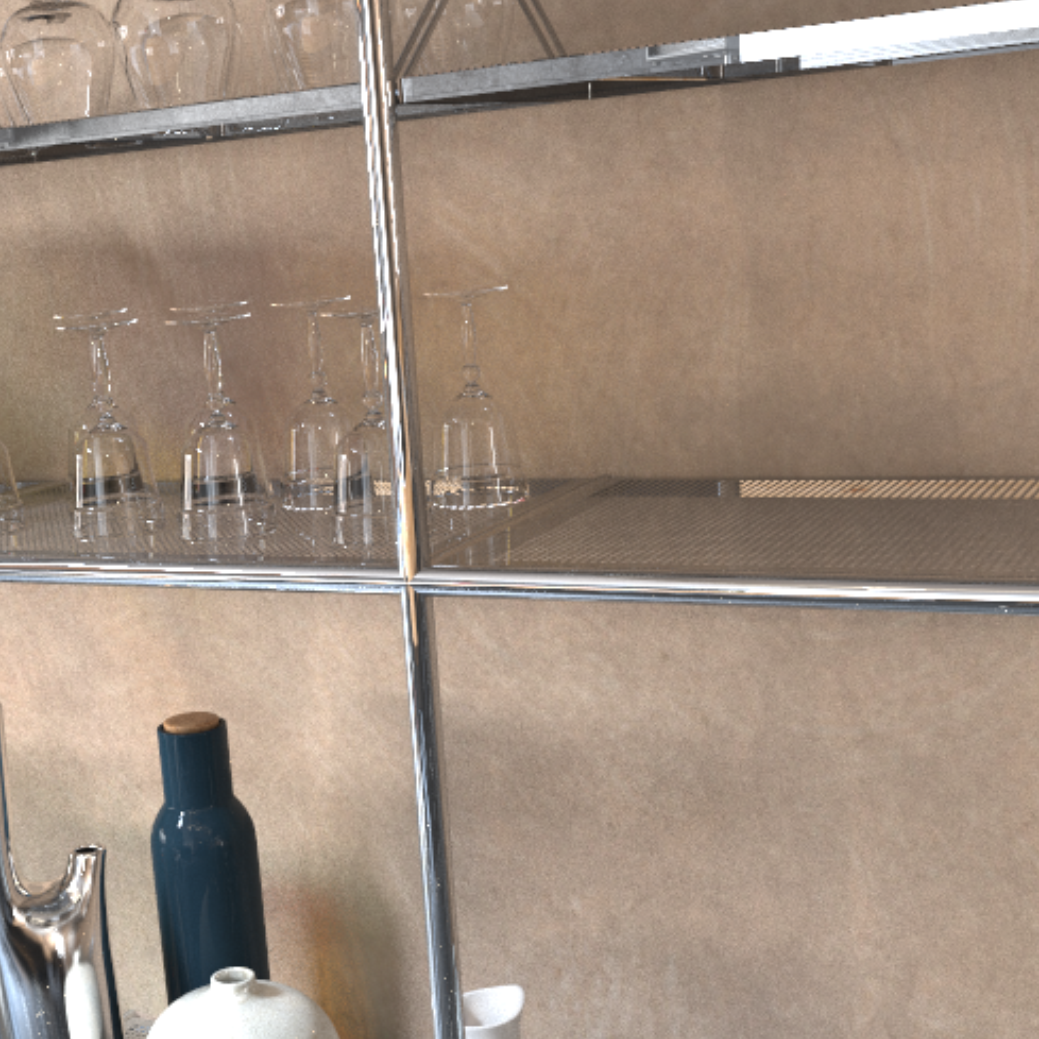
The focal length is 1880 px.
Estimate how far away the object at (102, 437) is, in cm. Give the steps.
Endpoints: (99, 312), (120, 551)
True size ≈ 19.5 cm
Apparent size = √((120 - 99)² + (551 - 312)²) = 240 px
Distance from the camera = focal length × true size / apparent size = 1880 × 19.5 / 240 = 152.8 cm
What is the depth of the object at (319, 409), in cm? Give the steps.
Endpoints: (310, 300), (310, 511)
True size ≈ 17.6 cm
Apparent size = 511 - 300 = 211 px
Distance from the camera = focal length × true size / apparent size = 1880 × 17.6 / 211 = 156.8 cm
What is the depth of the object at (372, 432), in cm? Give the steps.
Endpoints: (356, 311), (366, 556)
True size ≈ 18.1 cm
Apparent size = √((366 - 356)² + (556 - 311)²) = 245 px
Distance from the camera = focal length × true size / apparent size = 1880 × 18.1 / 245 = 138.9 cm
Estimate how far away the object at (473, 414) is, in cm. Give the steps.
Endpoints: (459, 291), (481, 509)
True size ≈ 17.6 cm
Apparent size = √((481 - 459)² + (509 - 291)²) = 219 px
Distance from the camera = focal length × true size / apparent size = 1880 × 17.6 / 219 = 151.1 cm
